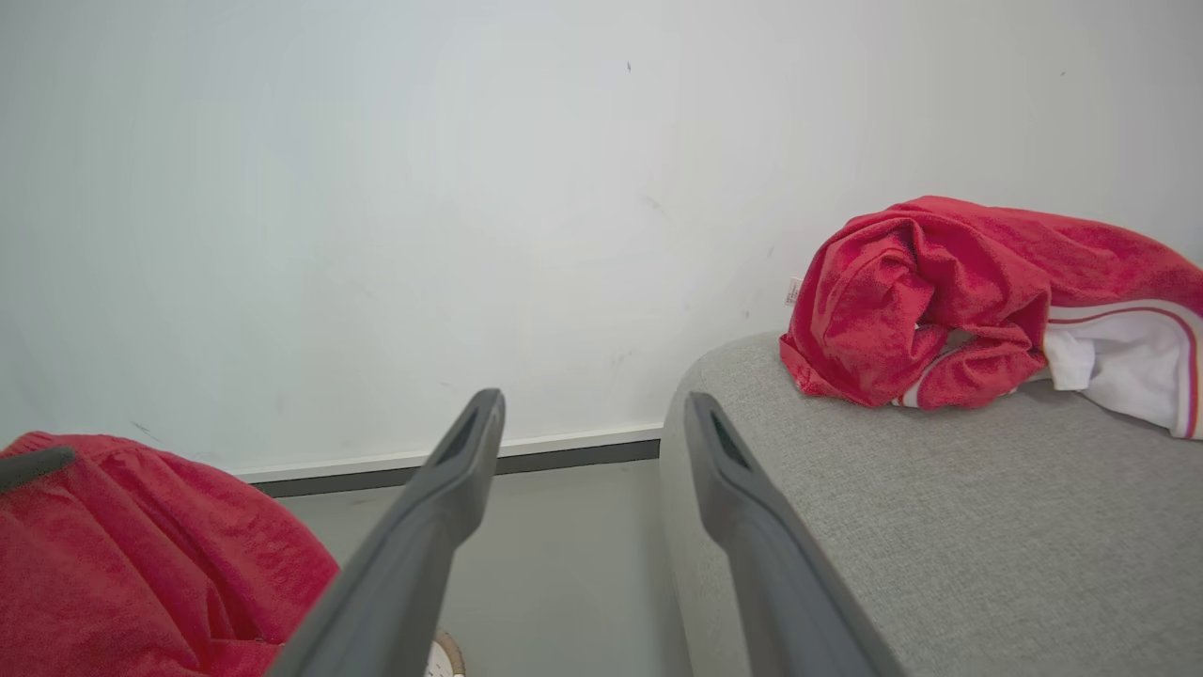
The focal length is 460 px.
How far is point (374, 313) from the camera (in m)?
0.68
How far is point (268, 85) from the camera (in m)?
0.53
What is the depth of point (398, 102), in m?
0.55
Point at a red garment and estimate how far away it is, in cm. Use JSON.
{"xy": [942, 264], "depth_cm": 25.8}
